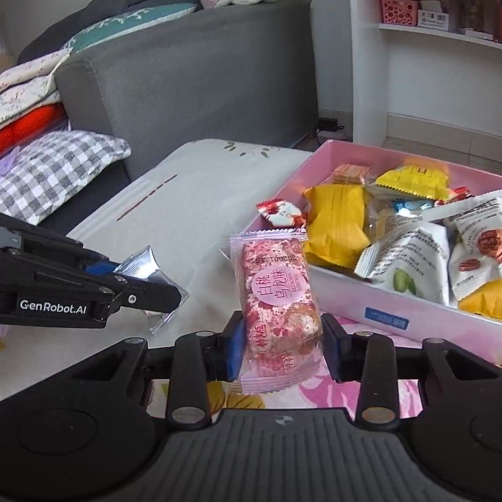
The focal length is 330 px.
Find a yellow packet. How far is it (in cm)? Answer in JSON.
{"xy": [338, 240], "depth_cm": 25.0}
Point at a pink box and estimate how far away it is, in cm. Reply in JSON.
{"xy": [411, 317], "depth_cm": 20.1}
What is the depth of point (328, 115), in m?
1.177
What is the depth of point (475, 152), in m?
1.031
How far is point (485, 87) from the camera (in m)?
0.870
